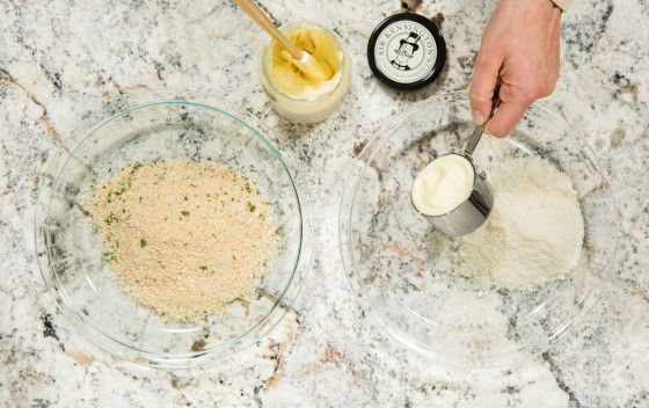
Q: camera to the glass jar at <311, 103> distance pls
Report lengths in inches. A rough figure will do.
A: approx. 24in
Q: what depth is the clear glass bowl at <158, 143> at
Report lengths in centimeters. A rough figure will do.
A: approx. 68cm
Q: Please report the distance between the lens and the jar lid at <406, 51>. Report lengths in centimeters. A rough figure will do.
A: approx. 66cm
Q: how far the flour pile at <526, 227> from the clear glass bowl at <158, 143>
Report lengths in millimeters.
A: approx. 340mm
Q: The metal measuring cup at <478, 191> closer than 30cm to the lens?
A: no
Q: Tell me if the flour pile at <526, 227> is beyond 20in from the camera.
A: yes
